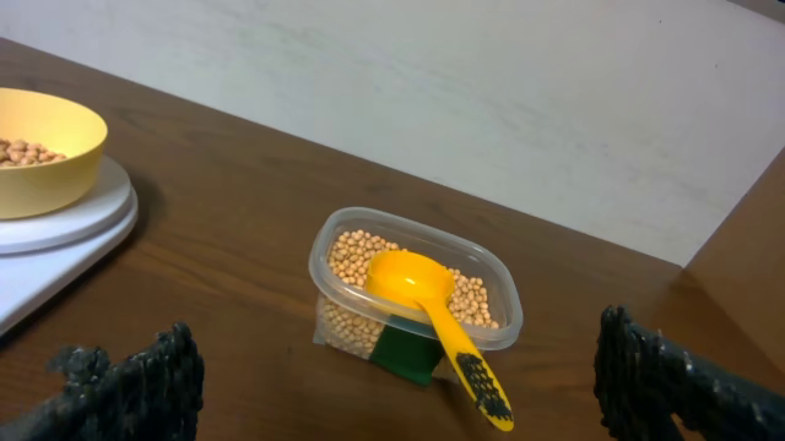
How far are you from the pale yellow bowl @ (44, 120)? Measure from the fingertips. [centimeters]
36.2 centimeters

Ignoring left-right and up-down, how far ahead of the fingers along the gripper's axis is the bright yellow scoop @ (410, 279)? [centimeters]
18.7 centimeters

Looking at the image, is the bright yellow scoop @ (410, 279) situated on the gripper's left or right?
Right

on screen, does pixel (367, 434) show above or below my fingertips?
Below

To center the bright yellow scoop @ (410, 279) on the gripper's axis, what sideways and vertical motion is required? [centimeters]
Right by 1.5 centimeters, down by 9.9 centimeters

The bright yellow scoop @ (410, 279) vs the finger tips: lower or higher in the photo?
Higher

